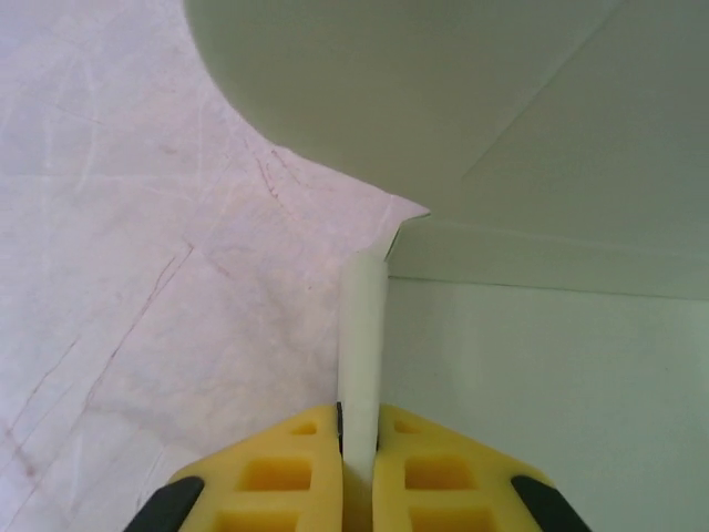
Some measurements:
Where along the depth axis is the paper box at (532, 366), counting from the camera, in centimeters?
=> I'd estimate 12.4 cm.
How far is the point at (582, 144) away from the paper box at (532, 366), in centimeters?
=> About 7.0 cm, straight-line.
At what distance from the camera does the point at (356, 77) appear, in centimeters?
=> About 11.6 cm.
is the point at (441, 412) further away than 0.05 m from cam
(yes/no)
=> yes
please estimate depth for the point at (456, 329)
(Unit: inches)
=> 4.7 in or so.
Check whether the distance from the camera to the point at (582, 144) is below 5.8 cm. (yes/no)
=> no
